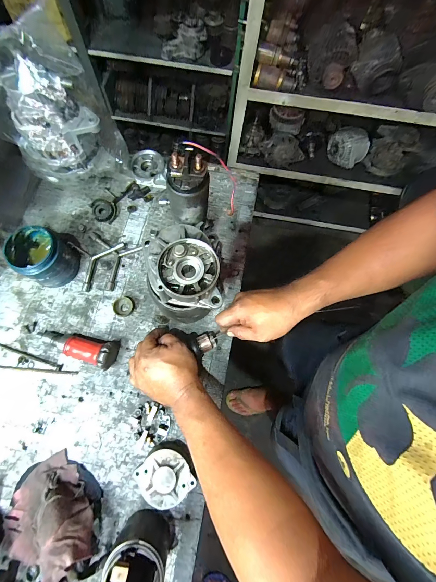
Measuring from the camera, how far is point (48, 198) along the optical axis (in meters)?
0.560

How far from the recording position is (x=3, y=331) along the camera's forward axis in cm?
47.0

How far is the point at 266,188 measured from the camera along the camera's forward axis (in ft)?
4.703

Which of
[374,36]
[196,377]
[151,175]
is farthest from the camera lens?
[374,36]

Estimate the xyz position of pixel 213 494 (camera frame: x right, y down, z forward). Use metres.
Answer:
(-0.008, 0.227, 0.294)

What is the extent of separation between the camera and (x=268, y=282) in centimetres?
183.0

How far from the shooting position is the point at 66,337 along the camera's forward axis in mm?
462

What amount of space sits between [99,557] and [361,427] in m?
0.447

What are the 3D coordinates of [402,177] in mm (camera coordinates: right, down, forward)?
(774, -487, 1154)

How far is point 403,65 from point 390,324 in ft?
3.178

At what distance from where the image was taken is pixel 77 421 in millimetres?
448

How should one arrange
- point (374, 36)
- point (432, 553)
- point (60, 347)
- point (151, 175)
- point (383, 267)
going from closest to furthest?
1. point (432, 553)
2. point (383, 267)
3. point (60, 347)
4. point (151, 175)
5. point (374, 36)

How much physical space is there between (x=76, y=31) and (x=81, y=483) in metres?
1.442

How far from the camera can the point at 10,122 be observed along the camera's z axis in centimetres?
42.2

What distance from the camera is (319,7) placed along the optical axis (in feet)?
2.797

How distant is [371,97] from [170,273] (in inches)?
38.39

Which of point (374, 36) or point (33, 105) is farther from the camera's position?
point (374, 36)

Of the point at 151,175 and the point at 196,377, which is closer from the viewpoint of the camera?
the point at 196,377

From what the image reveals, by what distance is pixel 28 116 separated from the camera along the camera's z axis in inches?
15.72

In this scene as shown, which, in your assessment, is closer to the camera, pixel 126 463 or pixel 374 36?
pixel 126 463

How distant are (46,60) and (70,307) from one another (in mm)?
411

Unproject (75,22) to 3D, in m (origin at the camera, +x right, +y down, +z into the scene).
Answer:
(-0.534, -0.993, 0.878)

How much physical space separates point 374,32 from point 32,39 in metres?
0.947
